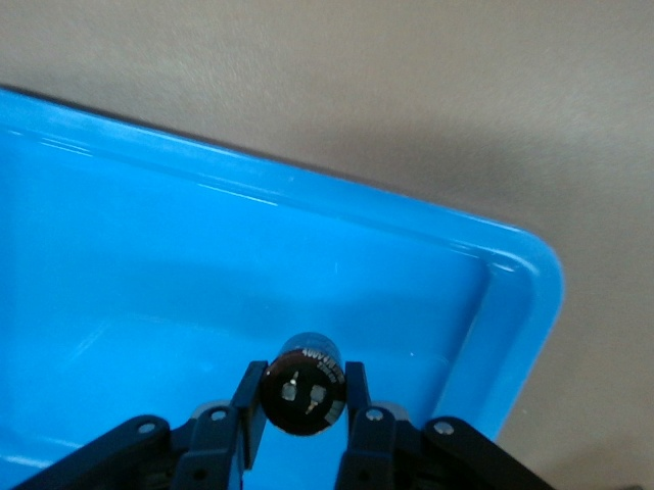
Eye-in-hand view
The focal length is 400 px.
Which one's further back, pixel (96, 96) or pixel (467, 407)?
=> pixel (467, 407)
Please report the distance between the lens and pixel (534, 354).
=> 199 mm
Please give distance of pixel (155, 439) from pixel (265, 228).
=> 121 mm
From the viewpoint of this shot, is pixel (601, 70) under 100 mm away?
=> no
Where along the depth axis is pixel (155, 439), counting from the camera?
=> 106 mm
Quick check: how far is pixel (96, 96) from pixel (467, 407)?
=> 251 mm
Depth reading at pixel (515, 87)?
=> 187 mm
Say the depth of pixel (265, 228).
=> 208 mm
